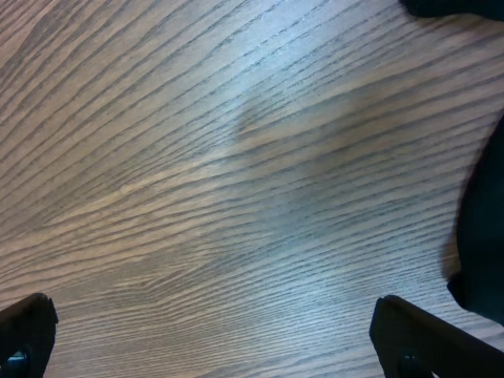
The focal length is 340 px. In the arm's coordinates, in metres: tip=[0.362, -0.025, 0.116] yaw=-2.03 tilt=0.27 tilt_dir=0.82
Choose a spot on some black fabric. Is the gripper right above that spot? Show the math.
Black fabric: pixel (502, 285)
Spot straight below the gripper: (267, 176)
Gap right in the picture ≈ 0.127 m
Gap up in the picture ≈ -0.042 m
Picture right, in the arm's axes = (cos(yaw), sin(yaw)) = (cos(-2.03), sin(-2.03)) = (-0.443, -0.896)
Picture up, in the arm's axes = (-sin(yaw), cos(yaw)) = (0.896, -0.443)
Move = gap right · picture right + gap up · picture up = 0.127 · (-0.443, -0.896) + (-0.042) · (0.896, -0.443) = (-0.094, -0.095) m
Target = tip + move = (0.362, -0.025) + (-0.094, -0.095) = (0.268, -0.120) m
Length of the move = √((-0.094)² + (-0.095)²) = 0.134 m
Lined up (within 0.02 m)? 0.134 ≥ 0.02, so no
